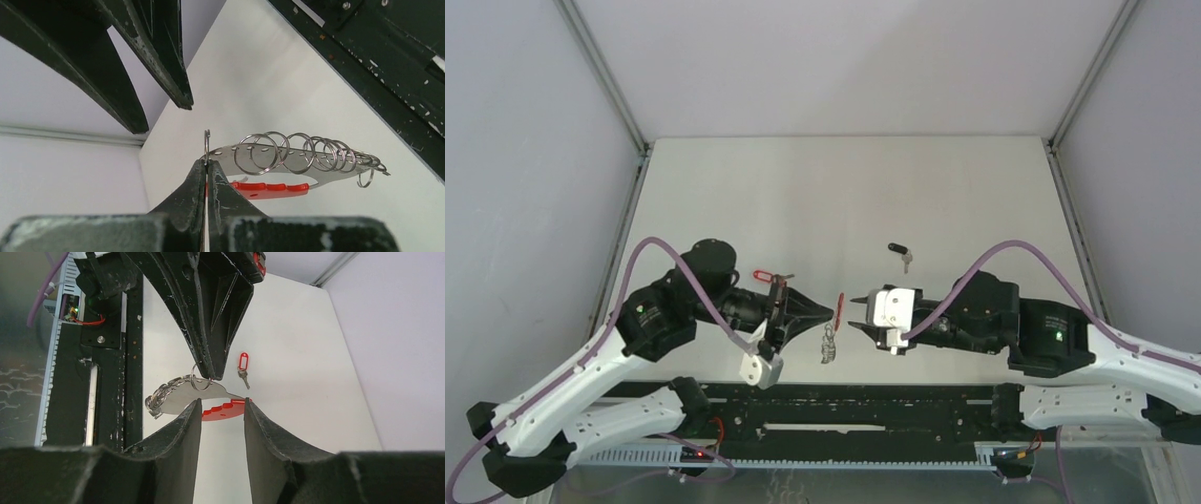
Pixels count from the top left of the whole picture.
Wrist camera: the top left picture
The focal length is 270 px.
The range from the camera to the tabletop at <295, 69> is 50cm.
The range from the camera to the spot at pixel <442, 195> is 32cm.
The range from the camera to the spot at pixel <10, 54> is 67cm.
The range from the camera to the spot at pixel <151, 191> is 89cm.
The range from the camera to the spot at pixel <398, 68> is 36cm.
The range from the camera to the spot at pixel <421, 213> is 33cm.
